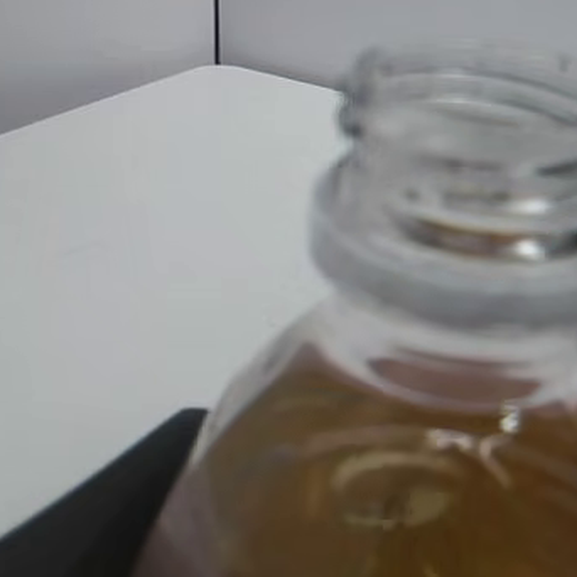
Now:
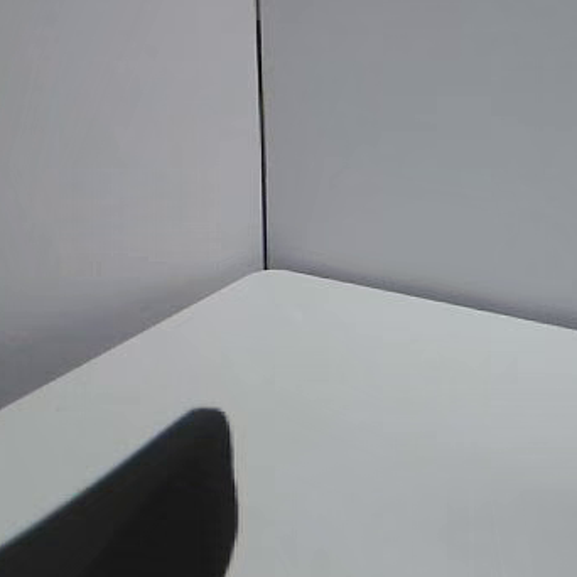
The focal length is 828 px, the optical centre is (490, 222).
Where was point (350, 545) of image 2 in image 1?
[306, 310]
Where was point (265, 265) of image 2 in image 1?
[217, 59]
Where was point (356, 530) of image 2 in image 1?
[313, 298]
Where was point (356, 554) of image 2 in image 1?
[313, 318]
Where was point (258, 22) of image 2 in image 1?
out of view
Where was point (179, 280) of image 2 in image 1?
[119, 63]
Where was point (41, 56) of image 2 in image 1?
out of view
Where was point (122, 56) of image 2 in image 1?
out of view
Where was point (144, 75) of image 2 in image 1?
out of view
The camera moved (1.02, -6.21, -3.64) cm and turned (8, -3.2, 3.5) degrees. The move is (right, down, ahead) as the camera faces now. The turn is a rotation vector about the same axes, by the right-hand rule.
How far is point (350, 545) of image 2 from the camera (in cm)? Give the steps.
In image 1: (306, 310)
Lens distortion: small
Corrected for the turn = (306, 310) rotated by (-8, 3.2, -3.5) degrees = (359, 438)
Parallax in y = 438 − 545 = -107 px
Pixels from centre = 438 − 222 = 216 px
Depth = (focal length × move down − pixels from centre × move ahead) / parallax = (828 × (-6.21) − 216 × (-3.64)) / (-107) = (-5141.88 − (-786.24)) / (-107) = -4355.64 / (-107) = 40.7 cm
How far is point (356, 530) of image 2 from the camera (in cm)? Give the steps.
In image 1: (313, 298)
Lens distortion: small
Corrected for the turn = (313, 298) rotated by (-8, 3.2, -3.5) degrees = (366, 425)
Parallax in y = 425 − 530 = -105 px
Pixels from centre = 425 − 222 = 203 px
Depth = (focal length × move down − pixels from centre × move ahead) / parallax = (828 × (-6.21) − 203 × (-3.64)) / (-105) = (-5141.88 − (-738.92)) / (-105) = -4402.96 / (-105) = 41.9 cm
